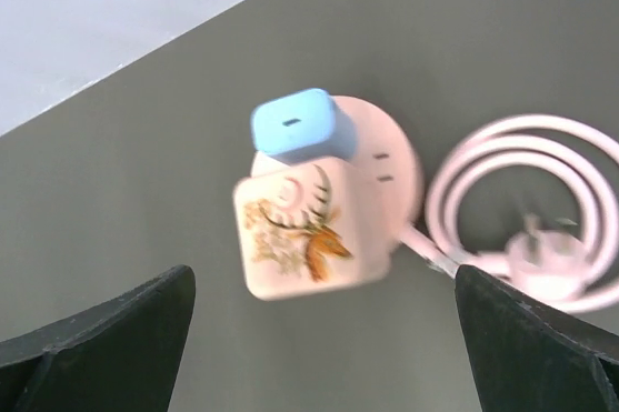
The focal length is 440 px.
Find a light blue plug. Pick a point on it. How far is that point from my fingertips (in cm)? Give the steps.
Where the fingertips would meet: pixel (324, 274), depth ≈ 14.9 cm
Light blue plug: pixel (302, 126), depth ≈ 21.6 cm
Forward = object depth - fingertip depth = 21.6 - 14.9 = 6.7 cm
Right of the fingertips ≈ -1.2 cm
Down from the fingertips ≈ -6.5 cm
Straight-line distance = sqrt(forward^2 + right^2 + down^2) = sqrt(6.7^2 + (-1.2)^2 + (-6.5)^2) = 9.4 cm
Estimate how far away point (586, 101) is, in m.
0.242
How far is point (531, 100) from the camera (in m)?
0.251
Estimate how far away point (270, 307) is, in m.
0.289
